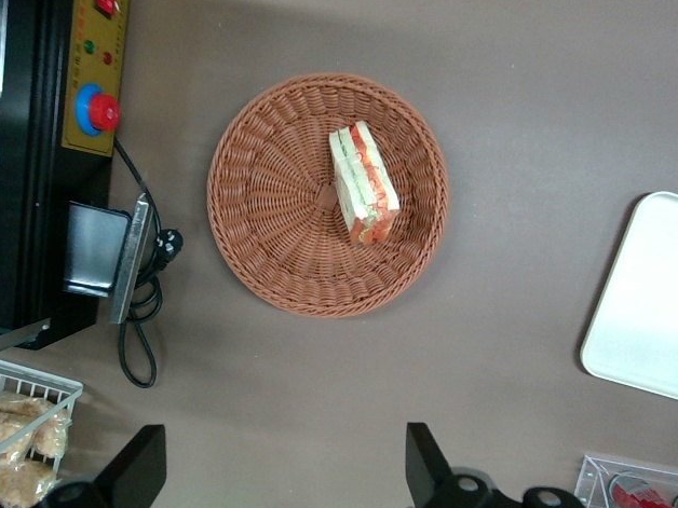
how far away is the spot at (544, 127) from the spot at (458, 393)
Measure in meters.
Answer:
0.378 meters
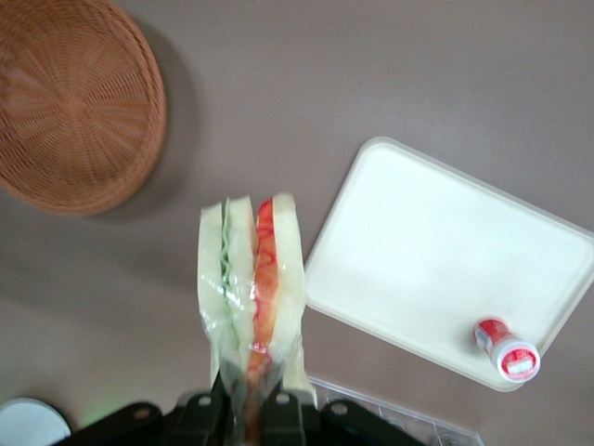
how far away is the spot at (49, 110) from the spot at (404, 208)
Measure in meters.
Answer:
0.525 meters
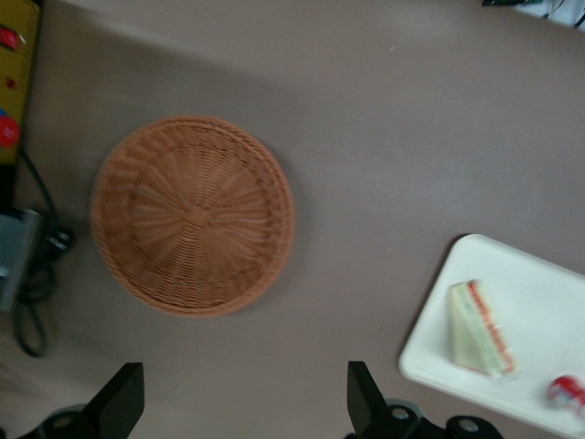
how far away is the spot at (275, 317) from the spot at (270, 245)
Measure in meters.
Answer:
0.130 meters
